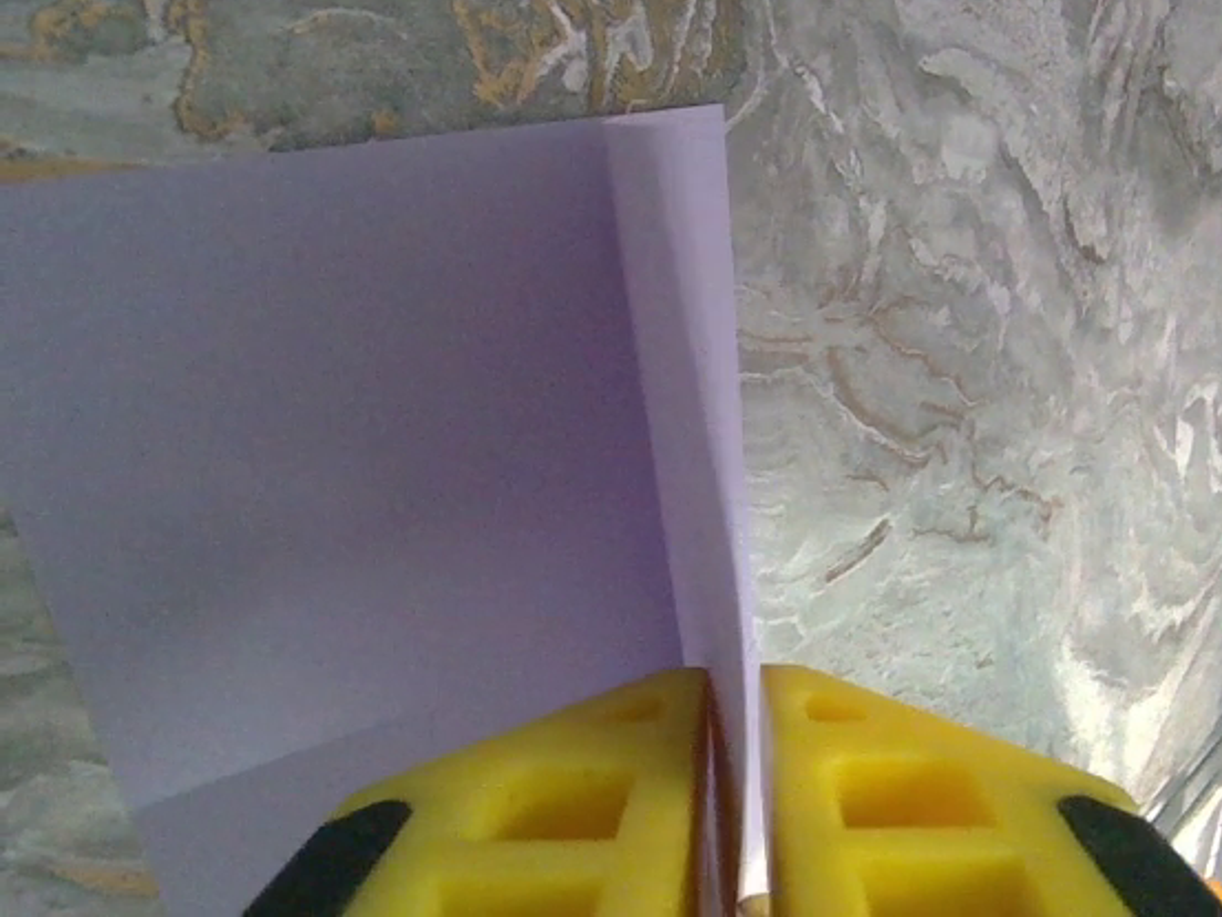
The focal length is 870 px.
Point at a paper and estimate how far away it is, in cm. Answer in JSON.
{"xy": [370, 462], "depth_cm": 10.3}
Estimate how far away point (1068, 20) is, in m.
0.214
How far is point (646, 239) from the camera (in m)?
0.128
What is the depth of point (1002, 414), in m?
0.231
